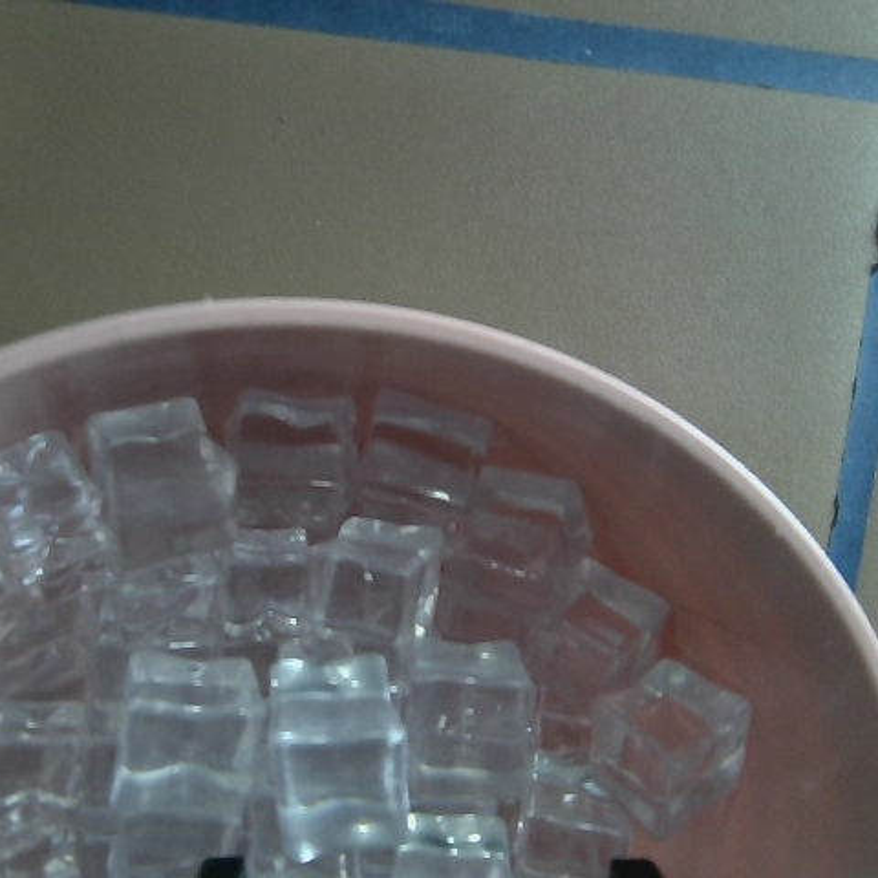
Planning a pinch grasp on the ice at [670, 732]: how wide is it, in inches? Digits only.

1.2

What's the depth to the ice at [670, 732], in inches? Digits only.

6.5

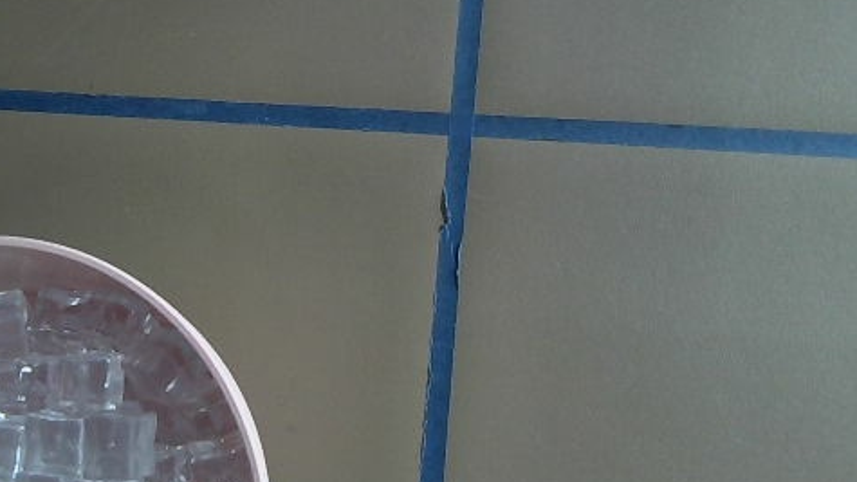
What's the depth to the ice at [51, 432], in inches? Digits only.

12.7

